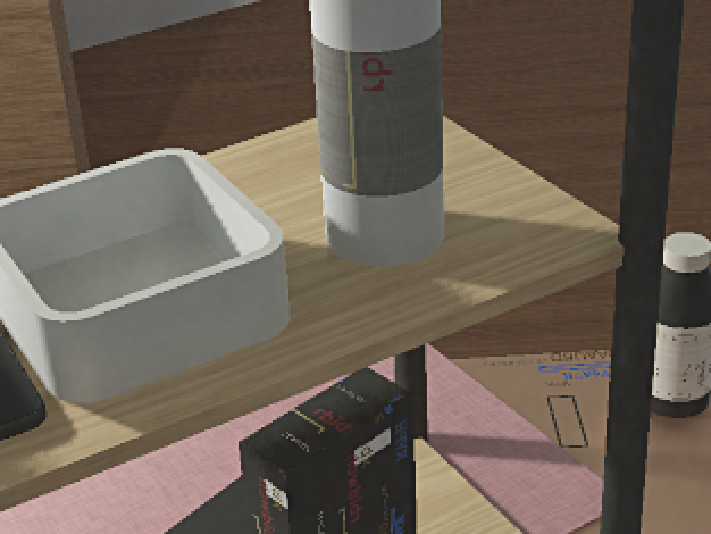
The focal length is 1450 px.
Find the depth of the bottle at x=684, y=328. Answer in a sentence.
Its depth is about 39.7 in.
Checking: how far is the tray at x=126, y=253 from point x=226, y=394? Tell me briefly.
5.2 in or so.
Which is further off, point x=484, y=430 or the tray at x=126, y=253? Tell me briefly.
Point x=484, y=430, I'd say.
Straight-line distance, the bottle at x=684, y=328 to the box at x=332, y=526? Tell me briefly.
About 13.3 in, straight-line.
Give me the depth of the box at x=332, y=526. Tell me briefly.
Approximately 31.0 in.
From the camera, how far is point x=21, y=89? Tell me briefly.
Roughly 102.1 in from the viewpoint.
Next: point x=387, y=487 or point x=226, y=394, which is closer to the camera? Tell me briefly.
Going with point x=226, y=394.
